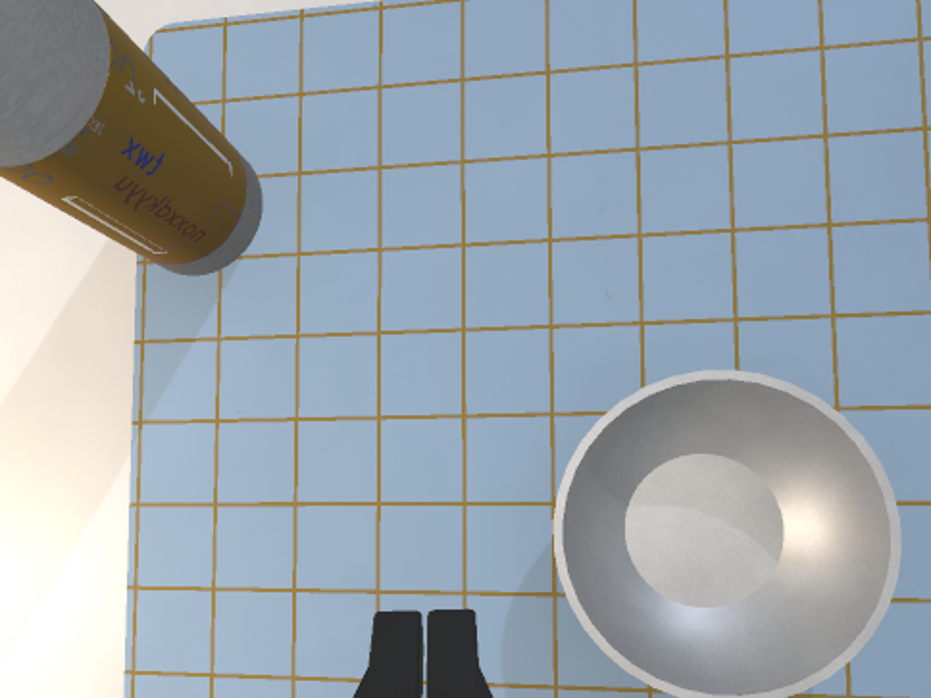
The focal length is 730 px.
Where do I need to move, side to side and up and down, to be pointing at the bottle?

left: 9.4 cm / up: 6.9 cm

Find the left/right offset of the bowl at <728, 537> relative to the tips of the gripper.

right: 10.2 cm

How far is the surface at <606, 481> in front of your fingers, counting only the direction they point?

about 12.0 cm

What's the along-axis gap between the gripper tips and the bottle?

about 11.4 cm

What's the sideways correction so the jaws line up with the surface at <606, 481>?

right: 6.0 cm

